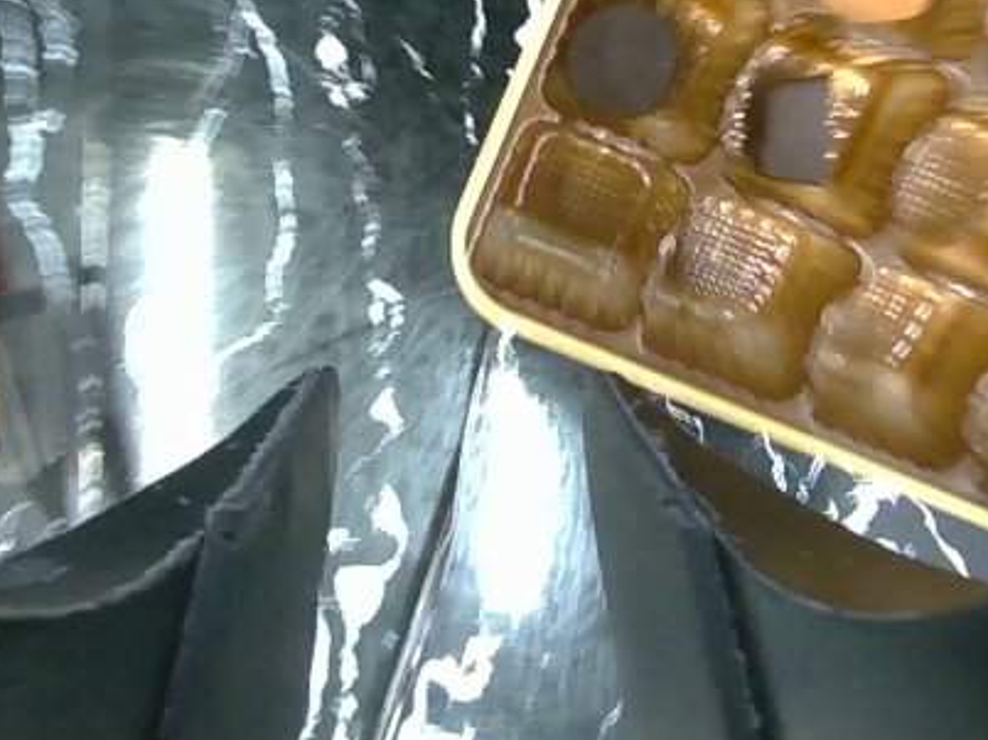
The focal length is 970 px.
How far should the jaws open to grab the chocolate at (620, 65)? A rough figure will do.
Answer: 3 cm.
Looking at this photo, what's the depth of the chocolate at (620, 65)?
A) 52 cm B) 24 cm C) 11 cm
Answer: B) 24 cm
